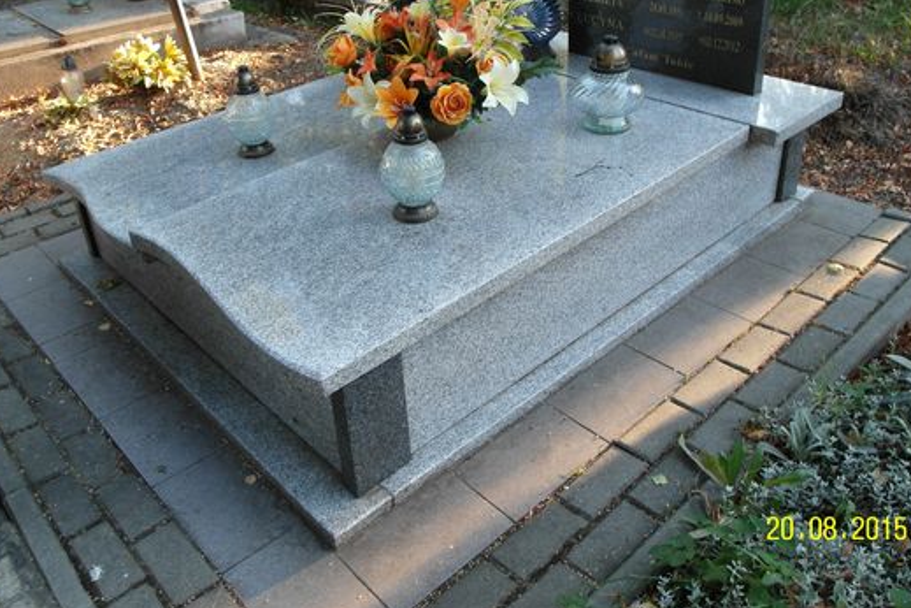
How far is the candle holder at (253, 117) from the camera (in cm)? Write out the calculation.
Opposite edges: (241, 65), (254, 159)
Actual size ≈ 27.2 cm
Size in pixels = √((254 - 241)² + (159 - 65)²) = 95 px
Focal length ≈ 780 px
Distance = focal length × actual size / size in pixels = 780 × 27.2 / 95 = 223.3 cm
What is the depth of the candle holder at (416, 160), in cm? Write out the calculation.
Opposite edges: (399, 117), (434, 217)
Actual size ≈ 25.2 cm
Size in pixels = √((434 - 399)² + (217 - 117)²) = 106 px
Distance = focal length × actual size / size in pixels = 780 × 25.2 / 106 = 185.4 cm
